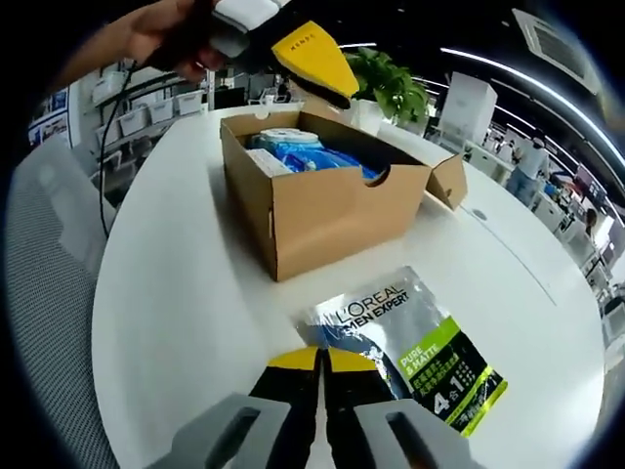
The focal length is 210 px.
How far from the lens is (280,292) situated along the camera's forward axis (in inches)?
6.18

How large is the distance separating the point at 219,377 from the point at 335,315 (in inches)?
3.74

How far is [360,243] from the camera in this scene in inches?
7.41

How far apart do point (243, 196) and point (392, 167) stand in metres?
0.135

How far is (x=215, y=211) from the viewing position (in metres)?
0.221

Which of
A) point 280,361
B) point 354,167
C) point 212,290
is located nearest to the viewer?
point 280,361

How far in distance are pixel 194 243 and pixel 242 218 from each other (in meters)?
0.061

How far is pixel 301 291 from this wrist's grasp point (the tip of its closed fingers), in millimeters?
49

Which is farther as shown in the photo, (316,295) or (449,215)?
(449,215)

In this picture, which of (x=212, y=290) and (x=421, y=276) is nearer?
(x=212, y=290)

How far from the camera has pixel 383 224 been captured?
18.5 centimetres

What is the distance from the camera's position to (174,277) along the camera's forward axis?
14.9 cm

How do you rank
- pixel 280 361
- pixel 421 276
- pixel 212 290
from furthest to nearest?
pixel 421 276 → pixel 212 290 → pixel 280 361

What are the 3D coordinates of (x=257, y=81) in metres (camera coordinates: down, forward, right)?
(-4.741, 4.104, -1.812)

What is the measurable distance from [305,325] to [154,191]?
32.8 cm

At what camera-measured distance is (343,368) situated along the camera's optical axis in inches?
3.20

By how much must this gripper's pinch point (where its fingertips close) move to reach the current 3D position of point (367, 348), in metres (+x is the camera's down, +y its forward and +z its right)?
(0.013, 0.003, 0.021)

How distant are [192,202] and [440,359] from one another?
320 mm

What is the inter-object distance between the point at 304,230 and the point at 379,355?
3.99 inches

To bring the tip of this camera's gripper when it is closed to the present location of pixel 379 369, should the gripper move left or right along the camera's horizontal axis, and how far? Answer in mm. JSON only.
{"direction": "right", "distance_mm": 27}

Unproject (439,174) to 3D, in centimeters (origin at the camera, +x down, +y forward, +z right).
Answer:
(-7.9, 17.7, 12.1)

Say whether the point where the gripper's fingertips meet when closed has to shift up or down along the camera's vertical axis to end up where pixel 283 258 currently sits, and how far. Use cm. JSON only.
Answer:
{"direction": "up", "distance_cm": 5.0}

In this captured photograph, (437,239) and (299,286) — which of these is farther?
(437,239)

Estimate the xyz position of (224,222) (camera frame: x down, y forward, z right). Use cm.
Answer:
(-3.2, 20.9, -10.8)

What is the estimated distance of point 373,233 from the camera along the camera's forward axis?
186 millimetres

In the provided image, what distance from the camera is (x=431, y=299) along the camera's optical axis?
0.165 metres

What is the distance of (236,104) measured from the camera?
6.371 ft
